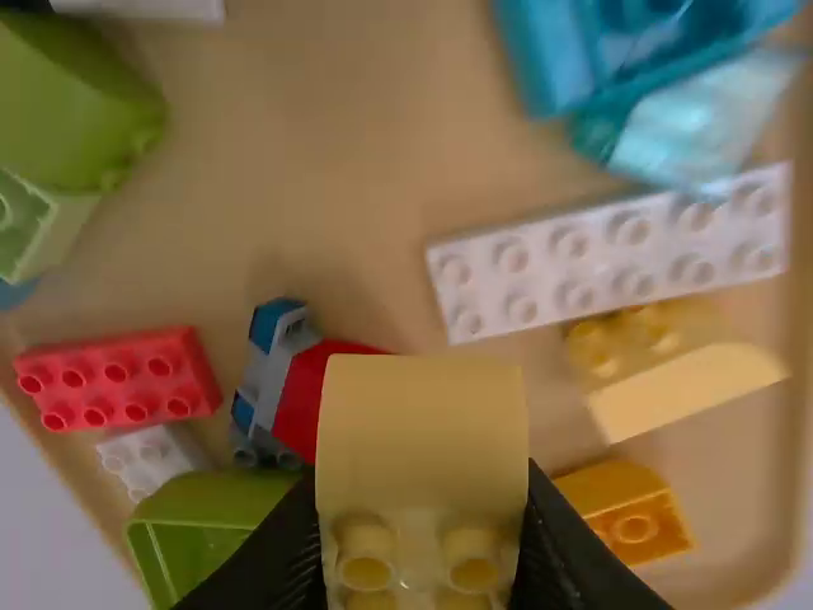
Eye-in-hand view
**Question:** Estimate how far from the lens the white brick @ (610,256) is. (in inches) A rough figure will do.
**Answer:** I'd estimate 6 in.

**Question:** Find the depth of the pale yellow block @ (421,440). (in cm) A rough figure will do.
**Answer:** 8 cm.

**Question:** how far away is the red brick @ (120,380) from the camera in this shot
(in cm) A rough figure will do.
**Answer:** Close to 17 cm.

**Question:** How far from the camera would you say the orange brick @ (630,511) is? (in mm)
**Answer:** It's roughly 173 mm from the lens.

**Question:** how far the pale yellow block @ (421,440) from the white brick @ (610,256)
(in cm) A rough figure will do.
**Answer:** Around 10 cm, point to point.

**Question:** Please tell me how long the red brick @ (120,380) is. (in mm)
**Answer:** I'd guess 70 mm.

